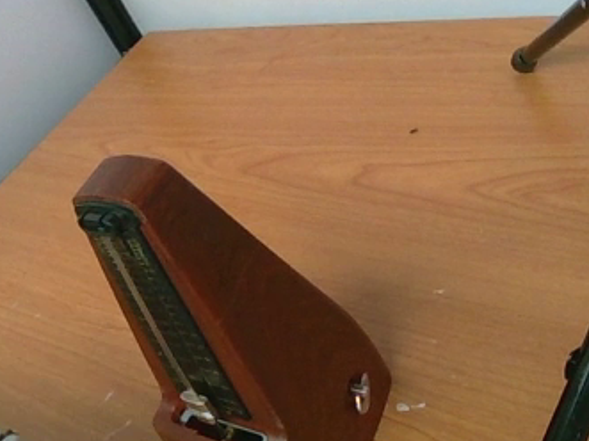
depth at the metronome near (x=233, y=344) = 289 millimetres
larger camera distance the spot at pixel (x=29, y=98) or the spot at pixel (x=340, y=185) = The spot at pixel (x=29, y=98)
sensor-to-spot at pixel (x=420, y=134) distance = 536 millimetres
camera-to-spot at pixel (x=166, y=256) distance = 266 millimetres
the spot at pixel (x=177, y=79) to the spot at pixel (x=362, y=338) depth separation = 385 millimetres
